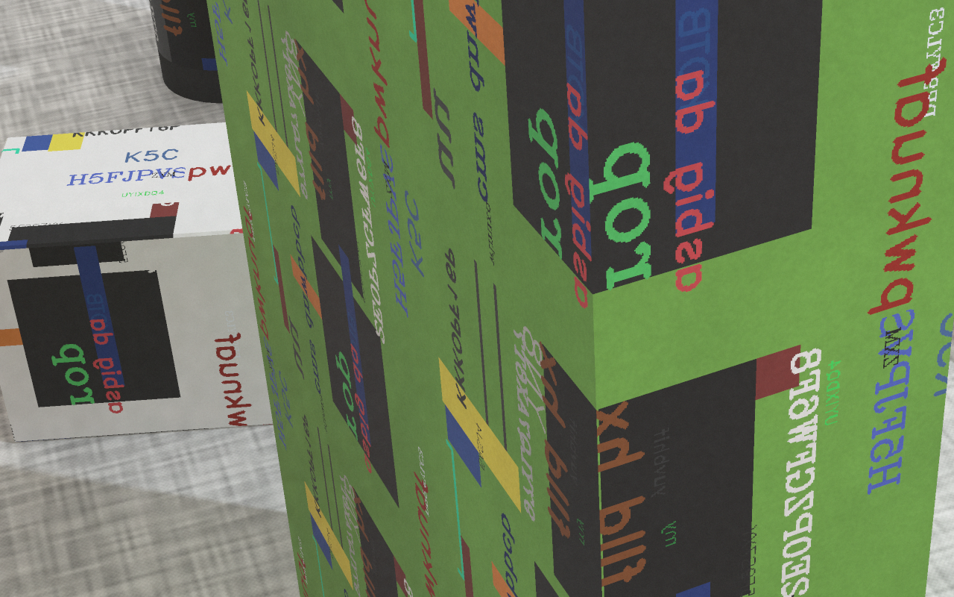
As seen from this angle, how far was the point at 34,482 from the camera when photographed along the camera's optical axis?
0.565 meters

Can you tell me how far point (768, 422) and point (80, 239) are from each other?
323 millimetres

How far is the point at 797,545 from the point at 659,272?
2.39 inches

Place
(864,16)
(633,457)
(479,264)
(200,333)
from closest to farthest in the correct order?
(864,16), (633,457), (479,264), (200,333)

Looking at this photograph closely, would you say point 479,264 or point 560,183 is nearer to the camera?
point 560,183

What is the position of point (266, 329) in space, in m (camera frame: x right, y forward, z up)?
(-0.051, 0.448, -0.007)

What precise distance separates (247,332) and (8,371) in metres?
0.074

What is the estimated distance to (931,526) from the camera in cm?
28.7

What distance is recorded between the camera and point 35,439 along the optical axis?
580 mm

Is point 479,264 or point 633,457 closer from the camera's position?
point 633,457

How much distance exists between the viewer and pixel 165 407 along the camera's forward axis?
57.5 cm

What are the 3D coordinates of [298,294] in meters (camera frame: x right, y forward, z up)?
(-0.039, 0.402, 0.001)

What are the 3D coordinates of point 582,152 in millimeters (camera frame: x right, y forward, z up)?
(13, 226, 18)

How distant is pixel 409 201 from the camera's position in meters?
0.302

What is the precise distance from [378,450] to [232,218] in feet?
0.622

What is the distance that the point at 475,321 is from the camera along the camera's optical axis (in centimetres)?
28.6

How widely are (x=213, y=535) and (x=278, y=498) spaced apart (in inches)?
0.91

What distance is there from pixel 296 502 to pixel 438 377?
169 mm

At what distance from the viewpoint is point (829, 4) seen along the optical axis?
227 millimetres

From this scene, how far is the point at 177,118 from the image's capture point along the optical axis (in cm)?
75.1

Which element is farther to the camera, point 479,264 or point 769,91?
point 479,264

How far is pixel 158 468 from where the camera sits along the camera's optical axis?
22.30 inches

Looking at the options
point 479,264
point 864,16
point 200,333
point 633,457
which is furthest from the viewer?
point 200,333
